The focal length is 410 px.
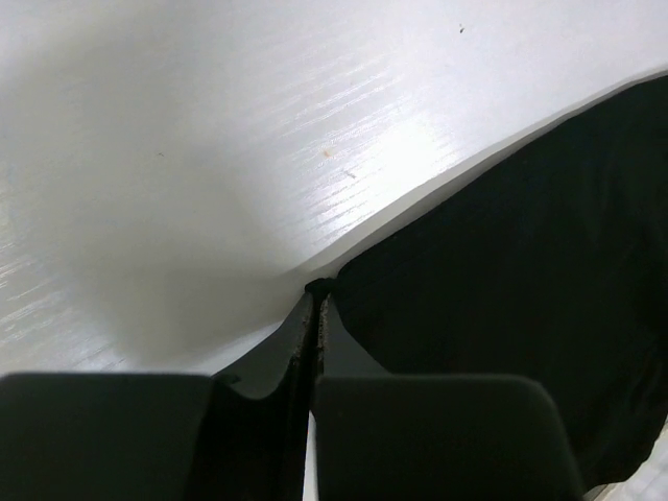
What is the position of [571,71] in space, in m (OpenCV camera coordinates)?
(0.103, -0.080, 0.177)

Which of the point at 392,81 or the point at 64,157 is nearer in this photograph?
the point at 64,157

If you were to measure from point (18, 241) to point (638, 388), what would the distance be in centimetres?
39.9

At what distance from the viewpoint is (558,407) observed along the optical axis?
27.5cm

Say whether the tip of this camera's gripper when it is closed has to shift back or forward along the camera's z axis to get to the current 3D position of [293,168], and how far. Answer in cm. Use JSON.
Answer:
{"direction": "back", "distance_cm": 1.9}

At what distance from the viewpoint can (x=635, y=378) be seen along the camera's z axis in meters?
0.313

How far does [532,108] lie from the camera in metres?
0.173

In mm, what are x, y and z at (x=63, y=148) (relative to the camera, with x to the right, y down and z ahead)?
(-67, -26, 100)

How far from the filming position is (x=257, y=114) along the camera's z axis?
120 mm

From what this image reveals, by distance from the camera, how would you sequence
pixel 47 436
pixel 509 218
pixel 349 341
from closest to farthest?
pixel 47 436 → pixel 349 341 → pixel 509 218

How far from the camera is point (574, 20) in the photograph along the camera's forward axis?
16.7 cm

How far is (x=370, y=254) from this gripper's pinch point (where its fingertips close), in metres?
0.027

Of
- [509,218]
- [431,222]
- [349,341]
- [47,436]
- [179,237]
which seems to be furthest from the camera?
[509,218]

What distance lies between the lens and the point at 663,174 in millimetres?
246

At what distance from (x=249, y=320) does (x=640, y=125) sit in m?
0.226

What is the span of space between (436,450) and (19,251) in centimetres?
11.5

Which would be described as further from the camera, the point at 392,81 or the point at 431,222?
the point at 431,222

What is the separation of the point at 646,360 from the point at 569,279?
0.509ft

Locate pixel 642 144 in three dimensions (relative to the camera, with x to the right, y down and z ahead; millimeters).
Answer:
(170, -60, 223)

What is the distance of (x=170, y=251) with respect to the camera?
0.121 meters

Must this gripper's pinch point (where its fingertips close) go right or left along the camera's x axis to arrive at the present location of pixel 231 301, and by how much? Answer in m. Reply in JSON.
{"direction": "left", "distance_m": 0.028}

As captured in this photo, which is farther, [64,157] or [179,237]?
[179,237]

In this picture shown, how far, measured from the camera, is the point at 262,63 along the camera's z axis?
0.378 feet

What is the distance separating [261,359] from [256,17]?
0.090m

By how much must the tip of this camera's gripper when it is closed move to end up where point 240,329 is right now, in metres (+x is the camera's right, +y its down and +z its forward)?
(-0.026, 0.009, -0.008)

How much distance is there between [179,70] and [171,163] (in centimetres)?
2.4

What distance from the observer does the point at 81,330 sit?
117mm
